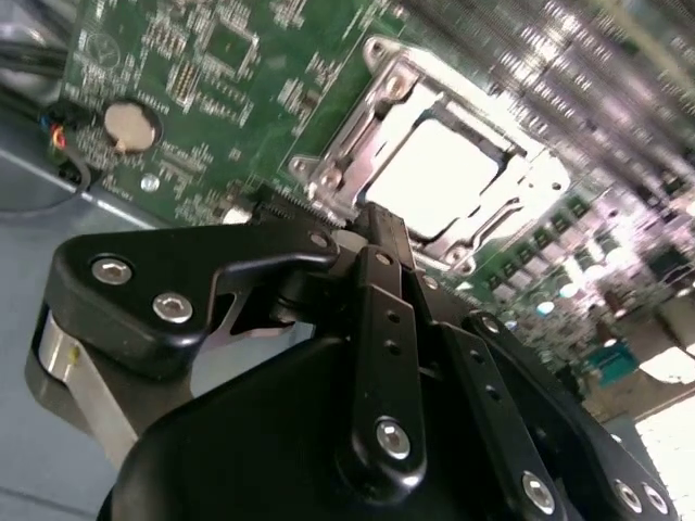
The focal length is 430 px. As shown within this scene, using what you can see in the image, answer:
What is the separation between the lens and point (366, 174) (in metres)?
0.18

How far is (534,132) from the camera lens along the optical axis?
0.550 ft

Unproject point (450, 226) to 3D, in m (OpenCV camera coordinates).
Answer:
(0.046, -0.014, 0.190)

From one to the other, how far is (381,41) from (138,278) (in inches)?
4.80

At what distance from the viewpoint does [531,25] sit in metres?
0.14

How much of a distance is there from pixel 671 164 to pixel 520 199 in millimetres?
59

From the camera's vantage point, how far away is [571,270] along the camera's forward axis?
206mm

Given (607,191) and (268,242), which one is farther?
(607,191)

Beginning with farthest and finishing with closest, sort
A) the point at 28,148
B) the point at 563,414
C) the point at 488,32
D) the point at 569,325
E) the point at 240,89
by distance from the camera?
the point at 569,325 → the point at 28,148 → the point at 240,89 → the point at 488,32 → the point at 563,414

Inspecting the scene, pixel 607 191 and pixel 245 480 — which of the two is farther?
pixel 607 191

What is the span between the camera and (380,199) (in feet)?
0.60

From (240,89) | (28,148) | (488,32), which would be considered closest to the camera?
(488,32)

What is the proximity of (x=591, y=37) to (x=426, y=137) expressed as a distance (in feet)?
0.21

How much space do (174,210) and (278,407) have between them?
15.9 cm

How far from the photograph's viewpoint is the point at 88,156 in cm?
18.8

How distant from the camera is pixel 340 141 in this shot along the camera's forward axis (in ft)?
0.56

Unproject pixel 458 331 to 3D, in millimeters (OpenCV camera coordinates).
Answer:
(26, 17, 99)

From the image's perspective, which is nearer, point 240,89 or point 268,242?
point 268,242

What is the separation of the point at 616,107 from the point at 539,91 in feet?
0.10

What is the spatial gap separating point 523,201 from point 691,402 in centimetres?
13.1

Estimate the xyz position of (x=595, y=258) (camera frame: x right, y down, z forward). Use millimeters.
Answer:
(117, 0, 200)

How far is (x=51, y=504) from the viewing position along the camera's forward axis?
11.7 cm

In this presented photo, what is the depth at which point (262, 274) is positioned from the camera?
9.8 cm
